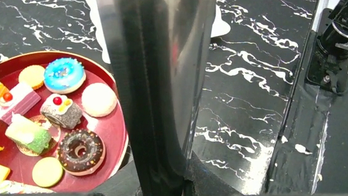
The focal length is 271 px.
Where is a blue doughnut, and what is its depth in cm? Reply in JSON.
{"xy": [64, 74], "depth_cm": 45.1}
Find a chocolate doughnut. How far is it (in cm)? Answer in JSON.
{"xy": [80, 151], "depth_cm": 40.0}
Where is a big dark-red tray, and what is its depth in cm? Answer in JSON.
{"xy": [109, 132], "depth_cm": 43.8}
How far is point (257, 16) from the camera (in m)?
0.558
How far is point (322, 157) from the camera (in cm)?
42.8
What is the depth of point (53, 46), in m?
0.516
